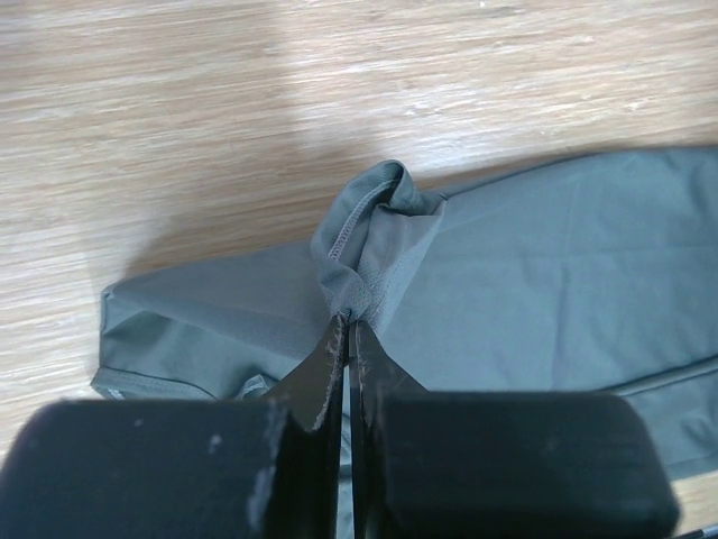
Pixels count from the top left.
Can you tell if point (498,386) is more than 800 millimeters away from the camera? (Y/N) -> N
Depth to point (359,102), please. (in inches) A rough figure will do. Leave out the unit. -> 11
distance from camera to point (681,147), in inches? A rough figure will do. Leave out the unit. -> 13
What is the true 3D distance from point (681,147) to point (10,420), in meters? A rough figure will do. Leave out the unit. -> 0.50
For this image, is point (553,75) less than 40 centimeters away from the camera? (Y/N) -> Y
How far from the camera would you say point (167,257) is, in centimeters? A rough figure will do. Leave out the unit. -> 27
